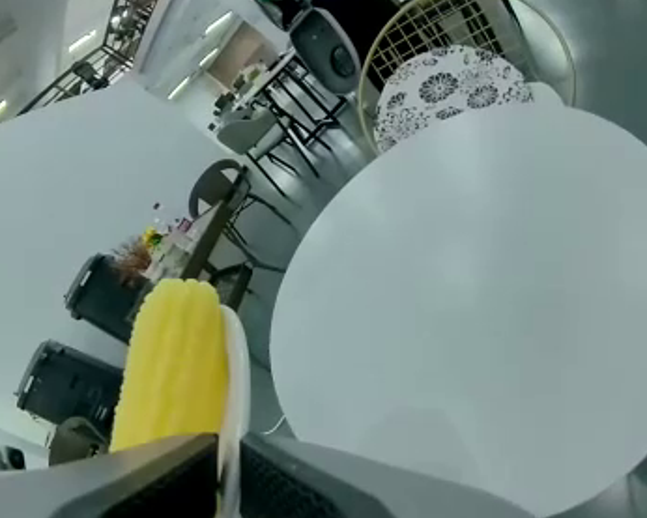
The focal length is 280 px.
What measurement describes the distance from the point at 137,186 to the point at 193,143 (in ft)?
3.467

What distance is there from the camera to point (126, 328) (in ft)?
6.113

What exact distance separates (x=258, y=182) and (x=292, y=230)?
1.168 meters

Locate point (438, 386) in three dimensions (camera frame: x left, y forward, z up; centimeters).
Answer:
(-10.3, 23.3, -10.4)

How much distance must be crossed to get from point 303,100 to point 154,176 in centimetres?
191.4

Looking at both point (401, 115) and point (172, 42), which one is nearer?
point (401, 115)

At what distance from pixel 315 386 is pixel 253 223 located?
7.971ft

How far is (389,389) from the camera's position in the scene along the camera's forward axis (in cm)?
25.6

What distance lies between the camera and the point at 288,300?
1.425ft

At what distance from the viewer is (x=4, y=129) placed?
1.683 m

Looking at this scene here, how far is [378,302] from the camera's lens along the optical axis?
0.335m

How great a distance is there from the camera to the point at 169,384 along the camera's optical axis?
0.100m

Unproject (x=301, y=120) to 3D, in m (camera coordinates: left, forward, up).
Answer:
(0.172, 2.976, 1.478)

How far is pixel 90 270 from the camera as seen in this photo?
1673 mm

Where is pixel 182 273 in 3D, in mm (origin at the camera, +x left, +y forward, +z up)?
(540, 1002, -48)

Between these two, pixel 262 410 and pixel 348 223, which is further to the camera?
pixel 262 410

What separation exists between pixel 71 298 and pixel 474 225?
2396 mm

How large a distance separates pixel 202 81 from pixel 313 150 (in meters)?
3.536

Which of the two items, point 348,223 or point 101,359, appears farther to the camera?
point 101,359

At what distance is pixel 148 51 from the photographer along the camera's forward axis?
3.965 m

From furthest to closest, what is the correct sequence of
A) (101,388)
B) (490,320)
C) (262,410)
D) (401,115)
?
(101,388)
(262,410)
(401,115)
(490,320)

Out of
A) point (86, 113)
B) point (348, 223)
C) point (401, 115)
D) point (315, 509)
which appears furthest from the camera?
point (86, 113)

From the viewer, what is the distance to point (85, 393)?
1434 mm
